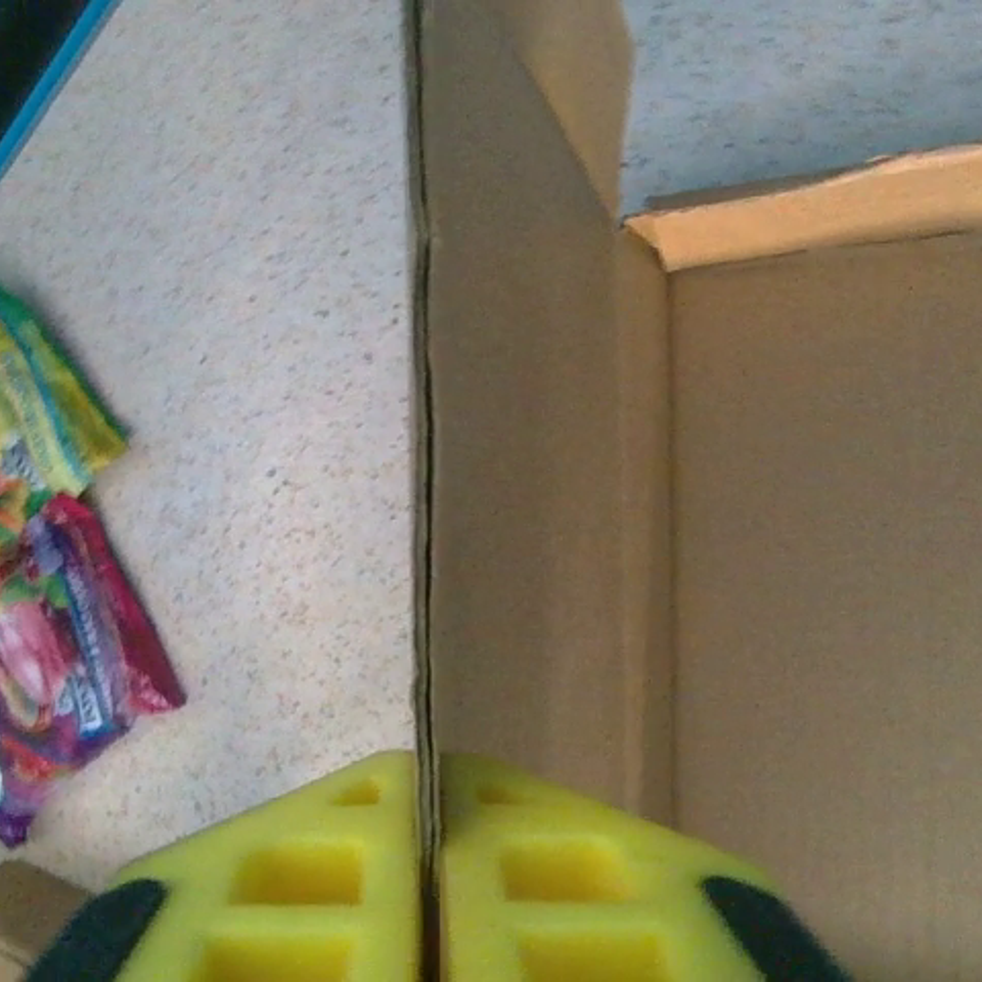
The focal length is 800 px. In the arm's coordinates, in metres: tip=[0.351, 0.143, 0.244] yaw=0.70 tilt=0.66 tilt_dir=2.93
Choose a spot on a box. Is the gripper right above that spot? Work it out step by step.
Box: at (745, 430)
Spot straight below the gripper: (521, 732)
Error right in the picture: about 0.024 m
Error up in the picture: about 0.064 m
Picture right, in the arm's axes = (cos(yaw), sin(yaw)) = (cos(0.70), sin(0.70)) = (0.765, 0.644)
Picture up, in the arm's axes = (-sin(yaw), cos(yaw)) = (-0.644, 0.765)
Move = error right * picture right + error up * picture up = 0.024 * (0.765, 0.644) + 0.064 * (-0.644, 0.765) = (-0.023, 0.064) m
New position = tip + move = (0.351, 0.143) + (-0.023, 0.064) = (0.328, 0.207) m
Length of the move = sqrt((-0.023)^2 + 0.064^2) = 0.068 m
Lined up (within 0.02 m)? 0.068 >= 0.02, so no
